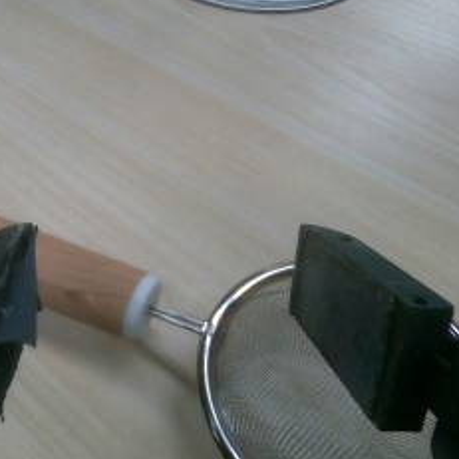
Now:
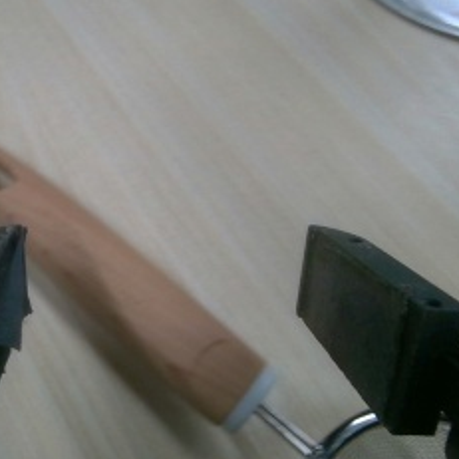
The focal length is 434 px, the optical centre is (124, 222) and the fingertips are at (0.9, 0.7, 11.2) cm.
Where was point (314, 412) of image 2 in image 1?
[195, 302]
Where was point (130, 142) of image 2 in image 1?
[11, 155]
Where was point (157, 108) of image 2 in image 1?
[30, 123]
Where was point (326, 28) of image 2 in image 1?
[160, 29]
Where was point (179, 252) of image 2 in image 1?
[70, 228]
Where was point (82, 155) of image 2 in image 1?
out of view
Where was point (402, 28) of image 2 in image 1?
[221, 15]
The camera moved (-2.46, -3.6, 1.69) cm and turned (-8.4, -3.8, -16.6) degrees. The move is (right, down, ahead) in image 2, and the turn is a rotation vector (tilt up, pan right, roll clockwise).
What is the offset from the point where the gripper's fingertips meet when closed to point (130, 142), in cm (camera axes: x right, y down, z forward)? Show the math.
Match in image 1: (11, 155)
Lens distortion: small
Corrected for the turn = (11, 155) rotated by (8.4, 3.8, 16.6) degrees = (71, 64)
Disparity in y = 64 − 142 = -78 px
Pixels from centre = 64 − 222 = -158 px
Depth = (focal length × move down − pixels from centre × move ahead) ÷ disparity = (434 × (-3.6) − (-158) × 1.69) ÷ (-78) = (-1562.4 − (-267.02)) ÷ (-78) = -1295.38 ÷ (-78) = 16.6 cm
Right of the camera = (x − centre x) × depth ÷ focal length = (130 − 124) × 16.6 ÷ 434 = 0.2 cm
Down from the camera = (y − centre y) × depth ÷ focal length = (142 − 222) × 16.6 ÷ 434 = -3.1 cm
Offset = (right, down, depth) − fingertips = (0.2, -3.1, 16.6) − (0.9, 0.7, 11.2) = (-0.7, -3.8, 5.4) cm
Would closing now pinch that exact spot? no
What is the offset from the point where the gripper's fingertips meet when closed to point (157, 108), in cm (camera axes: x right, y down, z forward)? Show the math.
Match in image 1: (30, 123)
Lens distortion: small
Corrected for the turn = (30, 123) rotated by (8.4, 3.8, 16.6) degrees = (98, 36)
Disparity in y = 36 − 108 = -72 px
Pixels from centre = 36 − 222 = -186 px
Depth = (focal length × move down − pixels from centre × move ahead) ÷ disparity = (434 × (-3.6) − (-186) × 1.69) ÷ (-72) = (-1562.4 − (-314.34)) ÷ (-72) = -1248.06 ÷ (-72) = 17.3 cm
Right of the camera = (x − centre x) × depth ÷ focal length = (157 − 124) × 17.3 ÷ 434 = 1.3 cm
Down from the camera = (y − centre y) × depth ÷ focal length = (108 − 222) × 17.3 ÷ 434 = -4.5 cm
Offset = (right, down, depth) − fingertips = (1.3, -4.5, 17.3) − (0.9, 0.7, 11.2) = (0.4, -5.2, 6.1) cm
Would closing now pinch that exact spot? no
